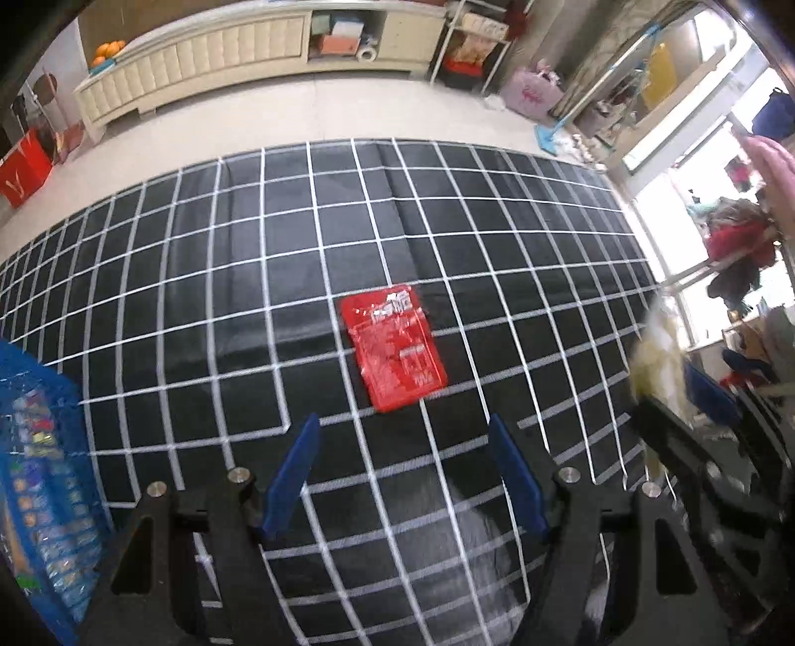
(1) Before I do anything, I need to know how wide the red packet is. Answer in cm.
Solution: 6.2 cm
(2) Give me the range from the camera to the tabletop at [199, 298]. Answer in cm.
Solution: 21.0 cm
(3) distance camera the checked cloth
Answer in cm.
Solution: 21.9 cm
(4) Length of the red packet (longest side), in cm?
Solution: 9.2 cm
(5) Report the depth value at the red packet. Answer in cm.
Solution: 22.9 cm
